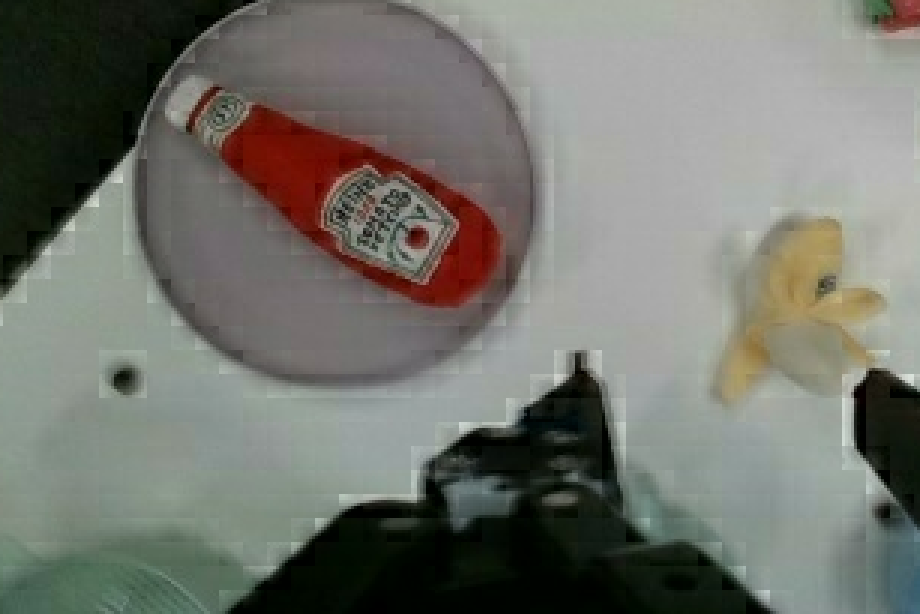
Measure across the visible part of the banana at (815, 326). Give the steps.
Physical size: about 7.7 cm
Edges: (758, 301), (865, 348)
Apparent size = sqrt((865 - 758)^2 + (348 - 301)^2) = 117 px
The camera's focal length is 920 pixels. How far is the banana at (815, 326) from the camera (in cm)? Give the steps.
Distance = focal length * physical size / apparent size = 920 * 7.7 / 117 = 60.5 cm
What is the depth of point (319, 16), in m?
0.58
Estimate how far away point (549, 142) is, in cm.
59.7
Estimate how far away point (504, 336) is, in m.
0.59
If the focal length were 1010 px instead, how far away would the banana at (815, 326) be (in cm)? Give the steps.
Distance = focal length * physical size / apparent size = 1010 * 7.7 / 117 = 66.5 cm
